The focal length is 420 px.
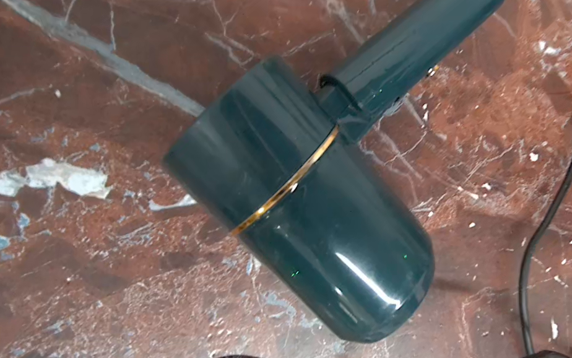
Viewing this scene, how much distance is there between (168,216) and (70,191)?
41mm

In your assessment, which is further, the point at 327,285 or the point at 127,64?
the point at 127,64

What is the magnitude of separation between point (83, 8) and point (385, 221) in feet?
0.543

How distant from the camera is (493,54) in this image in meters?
0.246

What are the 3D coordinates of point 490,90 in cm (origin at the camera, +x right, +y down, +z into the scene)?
(13.2, -5.3, 24.6)

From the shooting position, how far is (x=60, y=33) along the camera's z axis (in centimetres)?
21.5

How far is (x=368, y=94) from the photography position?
0.637ft

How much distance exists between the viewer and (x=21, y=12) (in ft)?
0.700

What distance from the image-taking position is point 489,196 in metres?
0.247

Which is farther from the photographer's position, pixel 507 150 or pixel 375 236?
pixel 507 150

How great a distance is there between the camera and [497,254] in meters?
0.248

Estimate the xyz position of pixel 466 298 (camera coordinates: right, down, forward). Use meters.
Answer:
(0.113, 0.071, 0.245)

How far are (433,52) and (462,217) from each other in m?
0.099

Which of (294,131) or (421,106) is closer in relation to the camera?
(294,131)

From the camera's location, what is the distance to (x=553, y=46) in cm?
25.2

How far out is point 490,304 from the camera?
247 mm

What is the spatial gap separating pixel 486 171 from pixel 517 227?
0.043m

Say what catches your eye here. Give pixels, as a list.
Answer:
- loose cord (524, 260)
